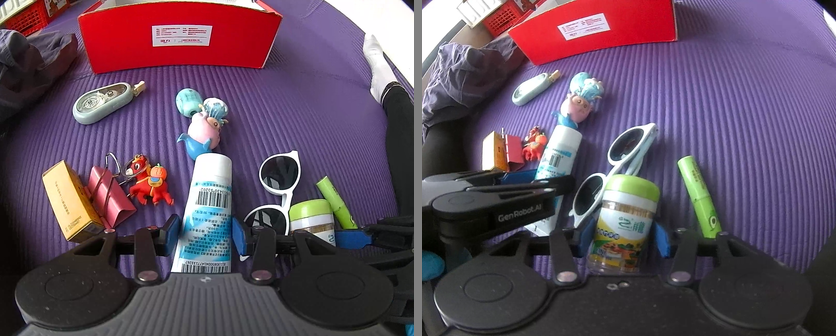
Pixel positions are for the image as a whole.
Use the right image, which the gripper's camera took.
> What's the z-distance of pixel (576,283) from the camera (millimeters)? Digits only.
53
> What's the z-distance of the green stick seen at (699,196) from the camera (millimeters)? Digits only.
152
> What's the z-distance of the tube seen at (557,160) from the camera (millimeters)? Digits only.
186
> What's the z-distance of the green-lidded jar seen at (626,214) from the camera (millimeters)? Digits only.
121
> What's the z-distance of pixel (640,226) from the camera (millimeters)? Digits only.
122
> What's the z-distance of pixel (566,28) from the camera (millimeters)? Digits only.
229
